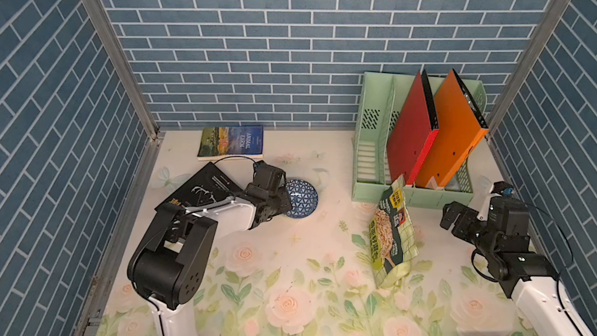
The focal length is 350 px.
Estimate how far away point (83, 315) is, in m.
0.89
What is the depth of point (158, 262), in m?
0.51
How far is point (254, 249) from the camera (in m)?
0.95
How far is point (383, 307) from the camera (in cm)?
85.2
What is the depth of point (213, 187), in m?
1.03
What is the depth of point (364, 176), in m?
1.11
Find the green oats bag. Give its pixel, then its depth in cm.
(393, 249), 81.0 cm
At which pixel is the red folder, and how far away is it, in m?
(410, 141), 0.832 m
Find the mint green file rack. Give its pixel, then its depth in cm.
(381, 97), 106.4 cm
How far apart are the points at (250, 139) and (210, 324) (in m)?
0.59
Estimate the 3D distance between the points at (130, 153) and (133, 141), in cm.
4.3
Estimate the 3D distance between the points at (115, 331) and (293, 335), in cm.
41.1
